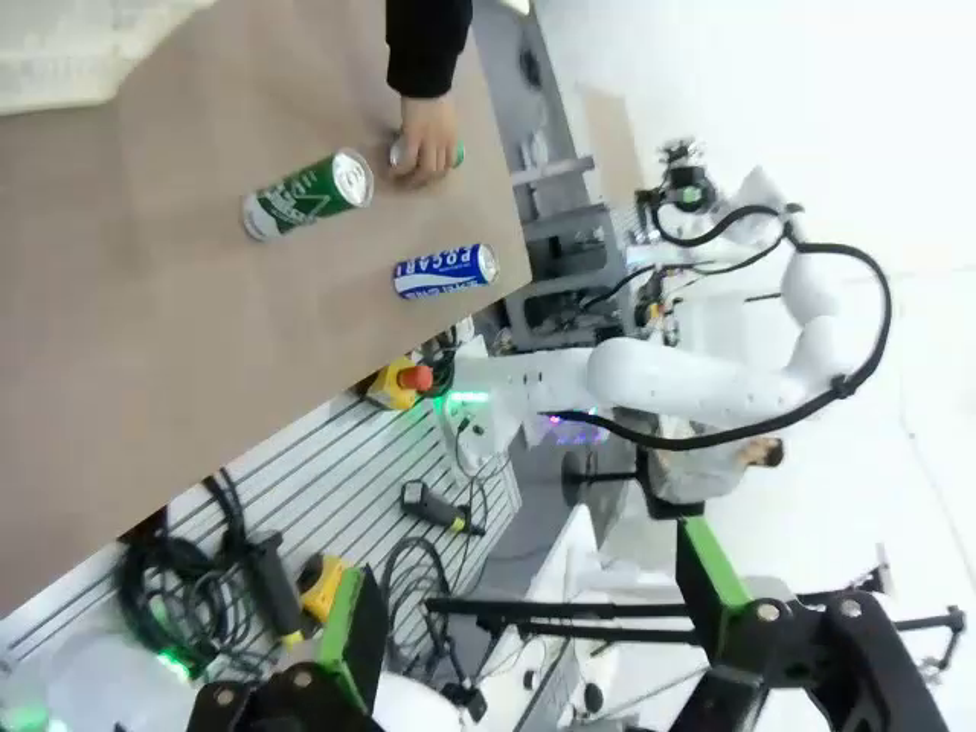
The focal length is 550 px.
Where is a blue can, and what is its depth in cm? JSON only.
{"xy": [444, 270], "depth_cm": 67.2}
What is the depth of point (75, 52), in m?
0.247
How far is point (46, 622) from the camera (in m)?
0.359
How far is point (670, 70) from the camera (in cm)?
377.8
